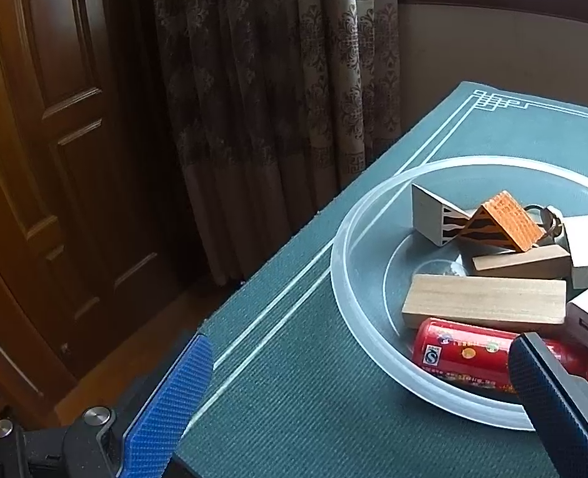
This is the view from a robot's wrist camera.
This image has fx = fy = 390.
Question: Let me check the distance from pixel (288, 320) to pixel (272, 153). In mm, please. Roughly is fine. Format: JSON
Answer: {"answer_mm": 749}

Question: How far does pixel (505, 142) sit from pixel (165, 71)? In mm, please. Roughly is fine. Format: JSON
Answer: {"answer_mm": 800}

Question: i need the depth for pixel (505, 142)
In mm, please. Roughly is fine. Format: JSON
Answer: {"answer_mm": 360}

